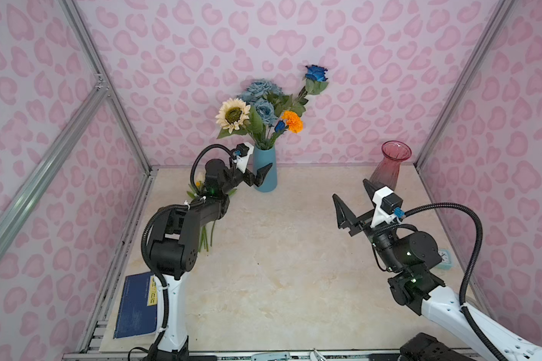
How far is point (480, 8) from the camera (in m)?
0.813
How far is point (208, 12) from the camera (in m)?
0.818
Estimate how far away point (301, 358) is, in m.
0.779
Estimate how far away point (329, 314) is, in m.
0.845
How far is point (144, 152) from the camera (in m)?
1.191
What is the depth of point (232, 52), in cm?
90.6
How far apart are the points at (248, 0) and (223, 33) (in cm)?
11.4
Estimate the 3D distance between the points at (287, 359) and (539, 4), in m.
1.120
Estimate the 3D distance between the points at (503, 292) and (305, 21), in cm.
100.7
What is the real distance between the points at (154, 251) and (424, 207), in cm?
53.3
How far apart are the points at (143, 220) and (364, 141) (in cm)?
91.7
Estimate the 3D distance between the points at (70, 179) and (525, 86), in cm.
128.1
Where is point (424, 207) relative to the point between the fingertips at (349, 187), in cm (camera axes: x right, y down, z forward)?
9.7, 3.8, -14.8
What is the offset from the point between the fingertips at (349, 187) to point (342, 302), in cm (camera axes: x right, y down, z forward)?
3.6, 34.9, 19.5
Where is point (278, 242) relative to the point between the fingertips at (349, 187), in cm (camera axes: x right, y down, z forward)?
-15.6, 19.1, 32.1
